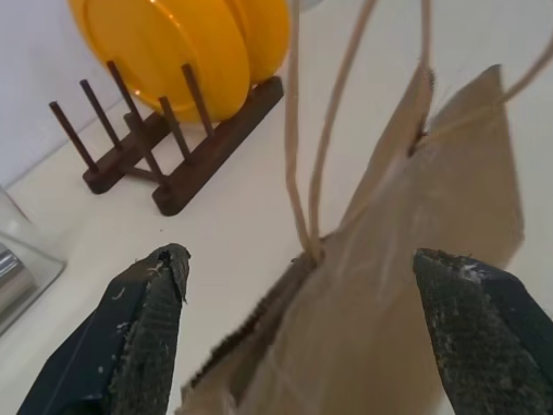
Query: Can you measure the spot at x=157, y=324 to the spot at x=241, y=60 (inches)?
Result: 12 inches
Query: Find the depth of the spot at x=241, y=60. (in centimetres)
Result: 36 centimetres
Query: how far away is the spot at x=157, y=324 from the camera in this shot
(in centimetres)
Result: 8 centimetres
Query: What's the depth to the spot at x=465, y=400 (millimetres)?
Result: 78 millimetres
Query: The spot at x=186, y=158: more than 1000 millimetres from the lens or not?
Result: no
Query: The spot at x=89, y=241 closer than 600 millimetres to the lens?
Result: yes
